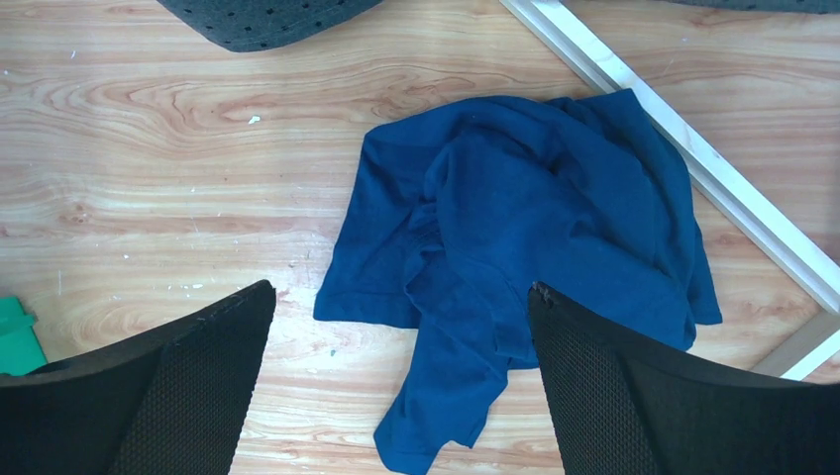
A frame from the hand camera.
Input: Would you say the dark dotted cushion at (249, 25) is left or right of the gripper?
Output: In this image, the dark dotted cushion at (249, 25) sits on the gripper's left.
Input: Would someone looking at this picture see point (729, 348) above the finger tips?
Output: No.
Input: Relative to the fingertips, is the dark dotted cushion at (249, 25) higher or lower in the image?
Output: The dark dotted cushion at (249, 25) is higher in the image.
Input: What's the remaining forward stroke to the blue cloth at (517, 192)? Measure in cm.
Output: Counting only the direction the gripper points, the blue cloth at (517, 192) is ahead of the jaw tips by 11.3cm.
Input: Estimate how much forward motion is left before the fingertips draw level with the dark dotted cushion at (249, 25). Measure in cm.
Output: Depth-wise, along the approach, the dark dotted cushion at (249, 25) lies in front of the fingers by 19.5cm.
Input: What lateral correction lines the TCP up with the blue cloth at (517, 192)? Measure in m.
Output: Centering the tool tip on the blue cloth at (517, 192) calls for a sideways translation of 0.070m to the right.
